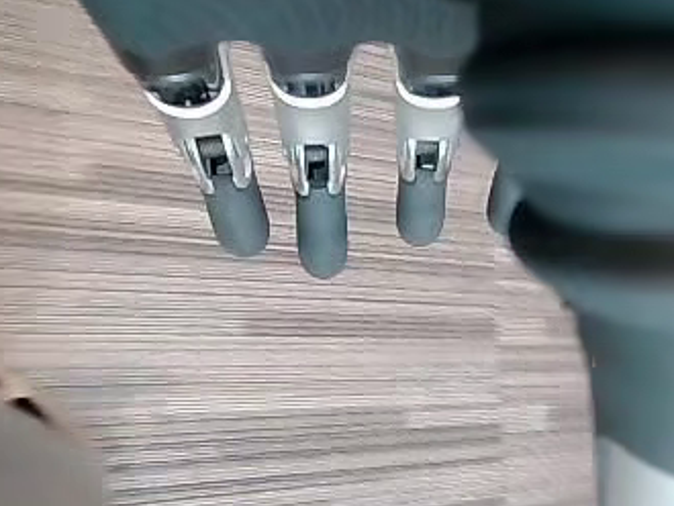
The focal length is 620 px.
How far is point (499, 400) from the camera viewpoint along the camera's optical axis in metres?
0.687

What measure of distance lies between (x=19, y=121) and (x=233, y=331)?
9.76 inches

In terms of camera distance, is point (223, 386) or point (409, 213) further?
point (223, 386)

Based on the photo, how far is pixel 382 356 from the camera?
638 mm

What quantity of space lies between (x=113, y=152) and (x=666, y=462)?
0.568m

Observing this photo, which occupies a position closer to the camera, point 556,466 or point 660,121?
point 660,121

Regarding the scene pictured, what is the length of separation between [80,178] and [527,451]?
1.804ft

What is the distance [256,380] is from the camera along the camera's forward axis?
57.4 cm

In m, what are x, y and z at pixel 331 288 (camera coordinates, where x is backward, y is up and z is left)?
(-0.631, -0.037, 0.005)

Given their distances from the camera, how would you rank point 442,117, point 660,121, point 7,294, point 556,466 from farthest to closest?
1. point 556,466
2. point 7,294
3. point 442,117
4. point 660,121

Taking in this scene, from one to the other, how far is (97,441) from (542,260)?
1.691 ft

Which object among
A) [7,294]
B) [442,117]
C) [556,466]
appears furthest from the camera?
[556,466]

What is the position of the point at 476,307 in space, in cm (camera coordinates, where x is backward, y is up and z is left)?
(-70.3, -6.3, -16.1)

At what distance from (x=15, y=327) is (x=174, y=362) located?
5.07 inches

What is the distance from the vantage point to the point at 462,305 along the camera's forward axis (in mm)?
695

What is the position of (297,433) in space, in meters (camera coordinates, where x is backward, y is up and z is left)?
(-0.578, -0.175, 0.039)

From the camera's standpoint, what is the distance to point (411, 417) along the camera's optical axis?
63.5 cm

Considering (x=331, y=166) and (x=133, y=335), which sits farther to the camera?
(x=133, y=335)

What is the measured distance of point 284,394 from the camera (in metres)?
0.582

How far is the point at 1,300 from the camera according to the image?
49.9 centimetres

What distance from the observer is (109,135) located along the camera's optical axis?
569mm

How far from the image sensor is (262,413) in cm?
56.9
